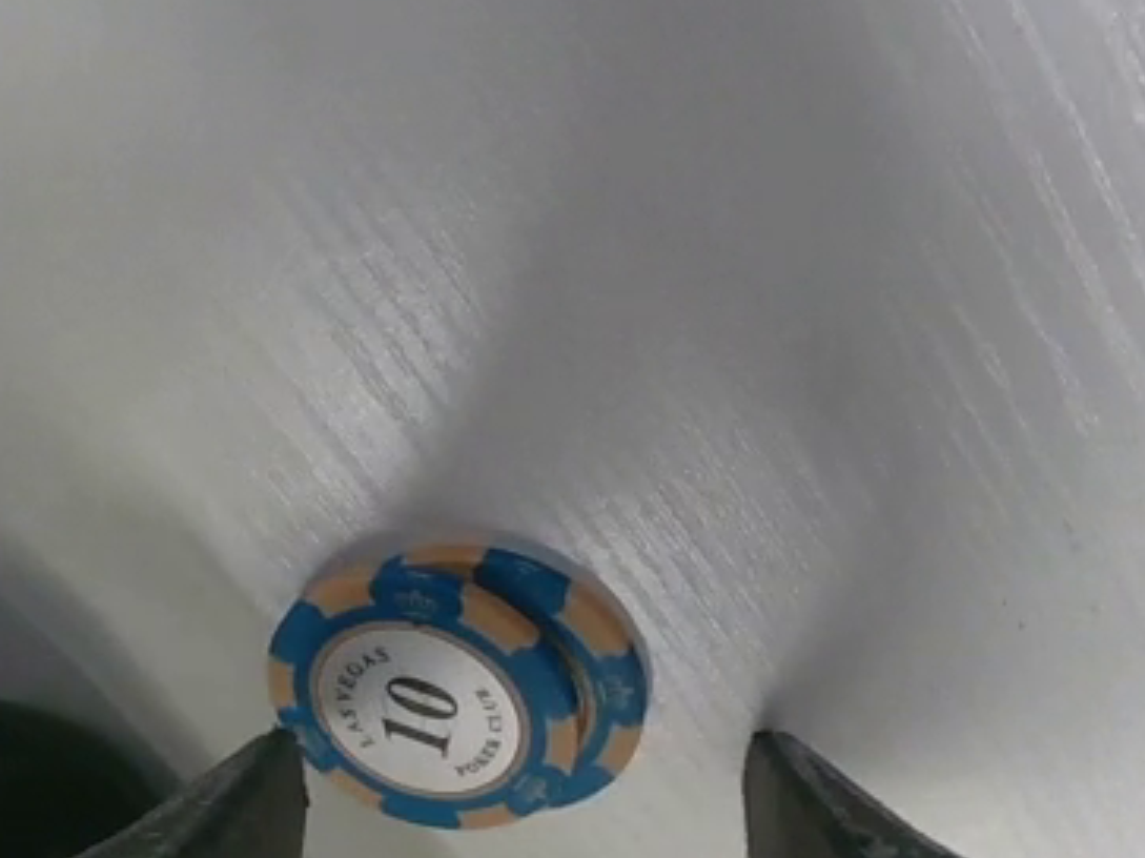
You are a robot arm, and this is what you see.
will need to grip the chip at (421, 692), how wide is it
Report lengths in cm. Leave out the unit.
3.9
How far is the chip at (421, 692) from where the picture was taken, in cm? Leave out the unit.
14.8
